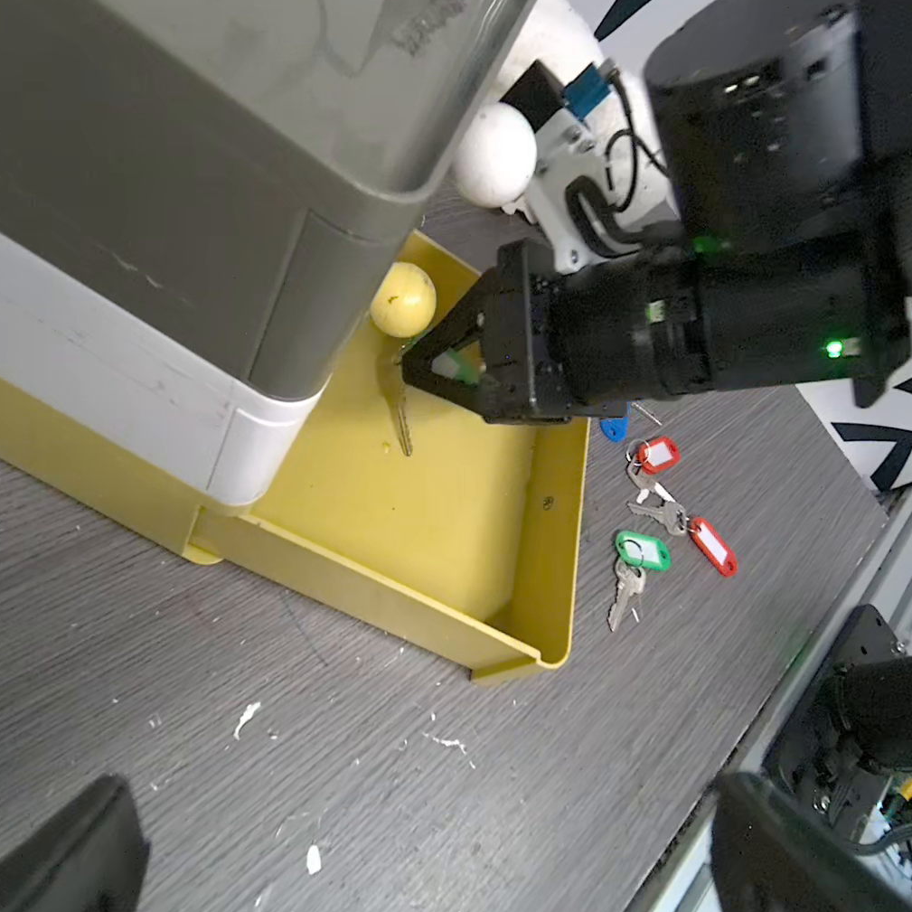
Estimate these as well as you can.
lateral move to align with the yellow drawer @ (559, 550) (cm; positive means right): +8
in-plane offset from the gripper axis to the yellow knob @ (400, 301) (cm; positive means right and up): [-1, +3]
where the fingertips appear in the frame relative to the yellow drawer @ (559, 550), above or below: below
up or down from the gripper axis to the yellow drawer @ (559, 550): down
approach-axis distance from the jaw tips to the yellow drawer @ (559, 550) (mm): 211
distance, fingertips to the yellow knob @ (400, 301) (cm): 19
